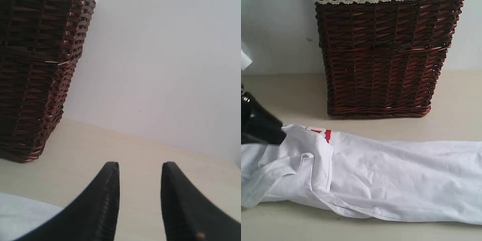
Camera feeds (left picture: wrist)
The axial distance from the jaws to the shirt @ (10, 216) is 16.8 cm.
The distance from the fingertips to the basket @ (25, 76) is 35.6 cm.
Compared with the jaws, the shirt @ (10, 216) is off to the left.
